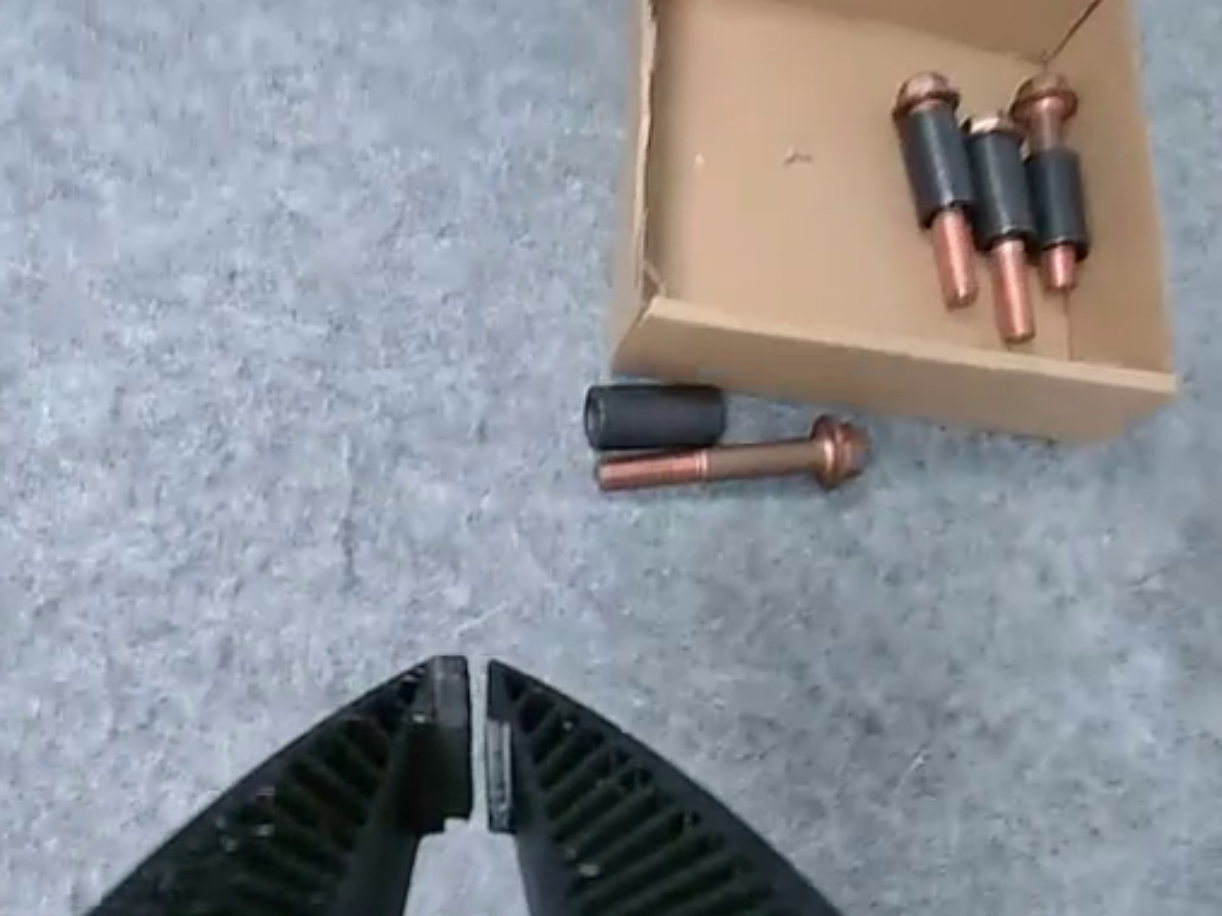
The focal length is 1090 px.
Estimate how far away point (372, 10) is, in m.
0.35
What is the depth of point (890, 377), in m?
0.30
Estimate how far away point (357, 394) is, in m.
0.31
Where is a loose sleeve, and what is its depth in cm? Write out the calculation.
Pixel: (654, 415)
Edges: (584, 418), (726, 418)
Apparent size = 726 - 584 = 142 px
Actual size ≈ 3.9 cm
Depth = focal length · actual size / apparent size = 1090 · 3.9 / 142 = 29.9 cm
